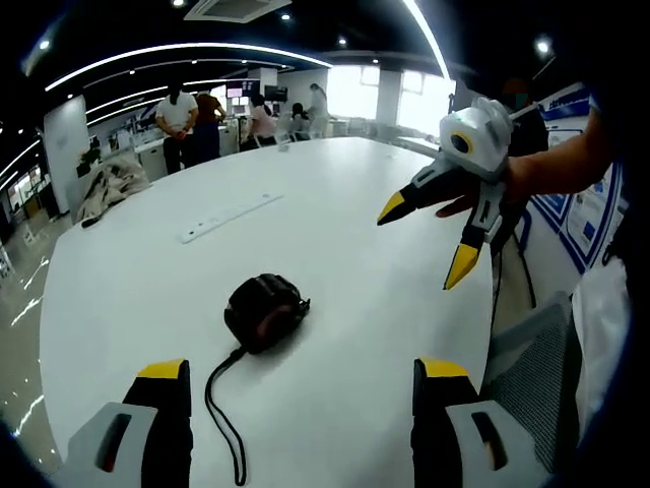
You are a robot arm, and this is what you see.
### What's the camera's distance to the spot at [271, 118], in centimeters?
Roughly 265.3 centimeters.

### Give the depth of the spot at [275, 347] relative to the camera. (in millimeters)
Roughly 248 millimeters.

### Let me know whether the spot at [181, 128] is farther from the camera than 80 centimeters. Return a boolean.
True

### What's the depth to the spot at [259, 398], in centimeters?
Roughly 19.6 centimeters.

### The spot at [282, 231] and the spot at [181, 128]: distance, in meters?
Roughly 2.361 meters.

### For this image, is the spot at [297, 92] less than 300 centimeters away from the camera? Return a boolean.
False

